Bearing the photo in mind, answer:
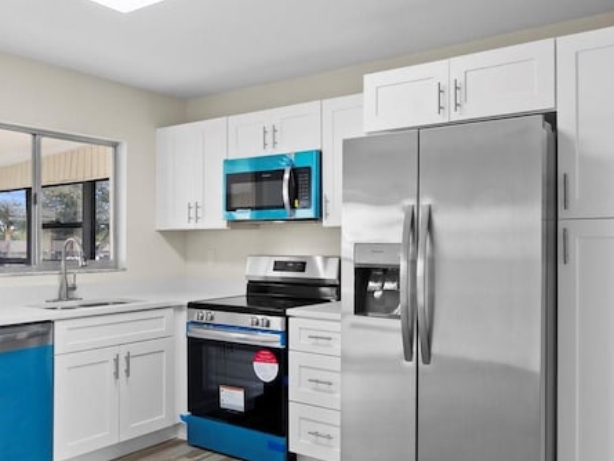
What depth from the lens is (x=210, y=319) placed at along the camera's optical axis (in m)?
3.68

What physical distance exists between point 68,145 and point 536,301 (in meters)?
3.19

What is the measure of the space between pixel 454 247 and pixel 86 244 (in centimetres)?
272

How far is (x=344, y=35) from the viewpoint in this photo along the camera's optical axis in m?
3.34

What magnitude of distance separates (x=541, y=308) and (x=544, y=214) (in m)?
0.38

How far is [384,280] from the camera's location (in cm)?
288

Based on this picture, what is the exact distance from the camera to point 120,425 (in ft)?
11.5

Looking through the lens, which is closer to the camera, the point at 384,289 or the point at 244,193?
the point at 384,289

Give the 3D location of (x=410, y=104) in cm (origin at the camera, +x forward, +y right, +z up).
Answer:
(292, 50, 61)

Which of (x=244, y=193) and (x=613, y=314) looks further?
(x=244, y=193)

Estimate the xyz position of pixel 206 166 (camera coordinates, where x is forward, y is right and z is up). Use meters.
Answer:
(4.25, -0.72, 0.46)

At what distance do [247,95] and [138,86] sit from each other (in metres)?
0.80

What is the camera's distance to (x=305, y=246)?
13.5 ft

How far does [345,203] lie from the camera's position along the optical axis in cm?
294

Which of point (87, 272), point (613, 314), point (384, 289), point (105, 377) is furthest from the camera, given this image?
point (87, 272)

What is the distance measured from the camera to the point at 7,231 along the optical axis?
3729 mm

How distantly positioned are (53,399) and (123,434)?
1.79 ft

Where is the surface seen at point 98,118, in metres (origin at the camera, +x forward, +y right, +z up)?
(4.13, -1.45, 0.78)

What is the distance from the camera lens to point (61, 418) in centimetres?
318

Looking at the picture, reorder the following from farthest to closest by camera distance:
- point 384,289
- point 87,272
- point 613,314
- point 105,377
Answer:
1. point 87,272
2. point 105,377
3. point 384,289
4. point 613,314

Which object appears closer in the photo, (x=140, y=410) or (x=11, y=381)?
(x=11, y=381)

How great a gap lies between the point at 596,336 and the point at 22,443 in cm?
277

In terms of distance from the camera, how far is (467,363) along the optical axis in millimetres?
2565
